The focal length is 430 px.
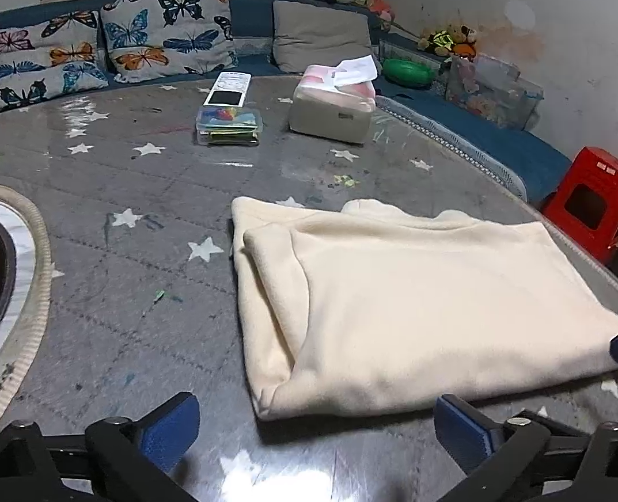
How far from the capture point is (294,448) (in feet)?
0.585

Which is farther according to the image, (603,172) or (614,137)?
(614,137)

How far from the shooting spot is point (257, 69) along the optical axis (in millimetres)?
1942

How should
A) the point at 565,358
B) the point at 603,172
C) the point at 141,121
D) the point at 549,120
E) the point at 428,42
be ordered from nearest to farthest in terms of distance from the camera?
the point at 565,358, the point at 141,121, the point at 603,172, the point at 549,120, the point at 428,42

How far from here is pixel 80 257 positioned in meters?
0.255

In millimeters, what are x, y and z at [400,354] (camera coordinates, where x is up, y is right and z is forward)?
(-49, 44, 199)

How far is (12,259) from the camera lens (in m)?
0.246

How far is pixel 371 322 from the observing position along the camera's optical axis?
0.697 ft

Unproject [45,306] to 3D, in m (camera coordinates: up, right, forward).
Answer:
(-0.029, -0.155, 0.217)

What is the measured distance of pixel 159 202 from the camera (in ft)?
1.043

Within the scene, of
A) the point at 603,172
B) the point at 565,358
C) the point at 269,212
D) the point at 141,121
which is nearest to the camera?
the point at 565,358

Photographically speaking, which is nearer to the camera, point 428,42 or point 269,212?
point 269,212

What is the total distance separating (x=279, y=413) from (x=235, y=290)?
9.8 cm

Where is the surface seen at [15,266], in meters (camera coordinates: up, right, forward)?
(-0.005, -0.198, 0.241)

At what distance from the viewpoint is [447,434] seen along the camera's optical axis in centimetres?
12.5

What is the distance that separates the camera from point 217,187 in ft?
1.141

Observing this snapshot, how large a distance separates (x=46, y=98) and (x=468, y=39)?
6.808 feet

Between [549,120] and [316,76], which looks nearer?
[316,76]

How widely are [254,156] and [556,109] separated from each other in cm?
199.1

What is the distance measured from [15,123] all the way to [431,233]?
0.480 metres

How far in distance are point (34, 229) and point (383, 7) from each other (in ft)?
8.921

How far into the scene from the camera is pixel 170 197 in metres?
0.327

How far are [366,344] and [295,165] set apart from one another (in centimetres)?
24.3
